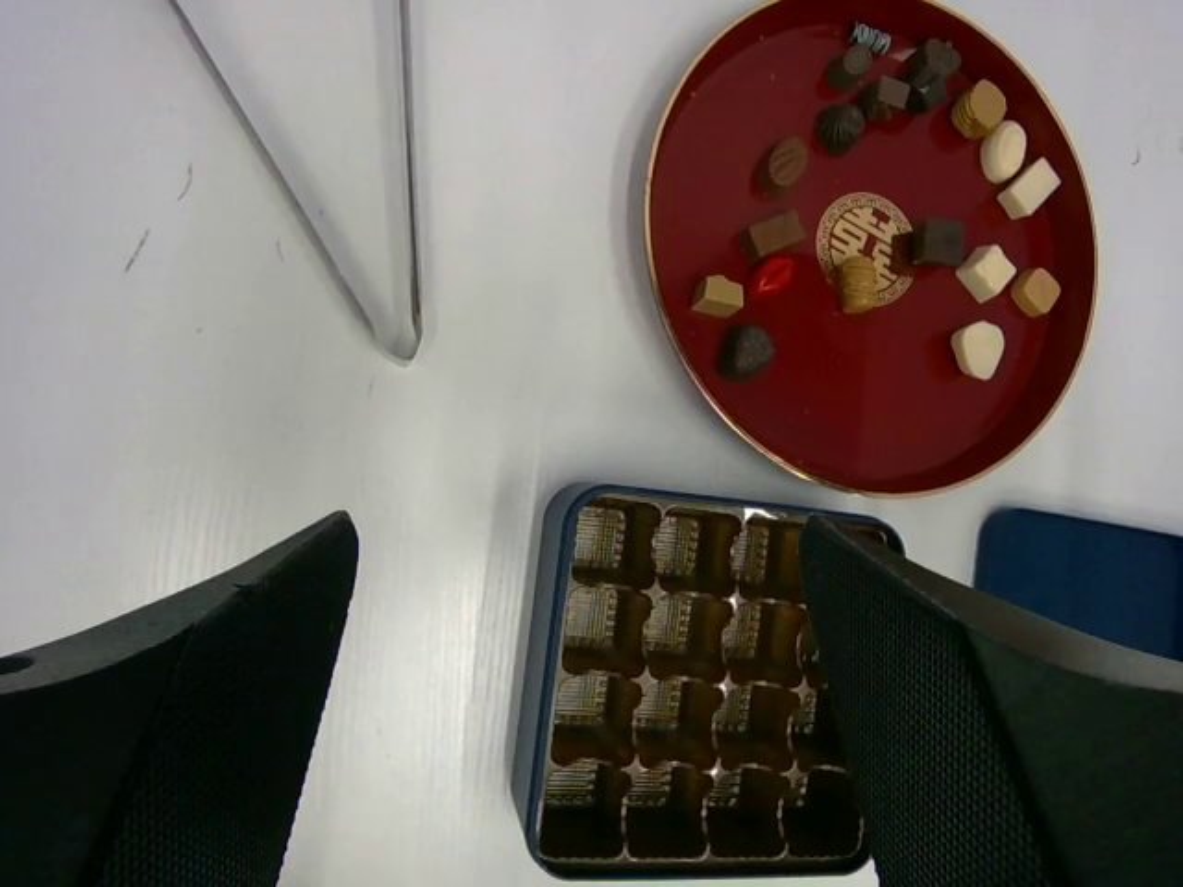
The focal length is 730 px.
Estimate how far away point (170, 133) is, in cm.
35.3
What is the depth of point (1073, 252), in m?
0.465
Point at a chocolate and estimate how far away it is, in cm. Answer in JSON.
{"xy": [840, 124], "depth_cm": 42.5}
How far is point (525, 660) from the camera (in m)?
0.385
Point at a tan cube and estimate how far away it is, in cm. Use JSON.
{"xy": [716, 296], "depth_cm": 39.6}
